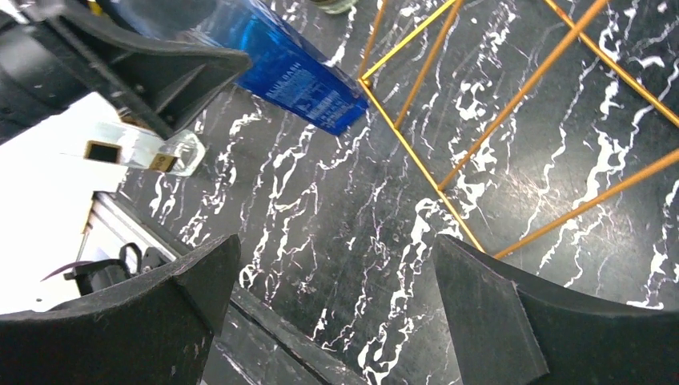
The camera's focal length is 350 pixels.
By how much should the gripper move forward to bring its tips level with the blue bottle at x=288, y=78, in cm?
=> 20.3 cm
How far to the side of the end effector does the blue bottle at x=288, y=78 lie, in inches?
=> left by 1.4 in
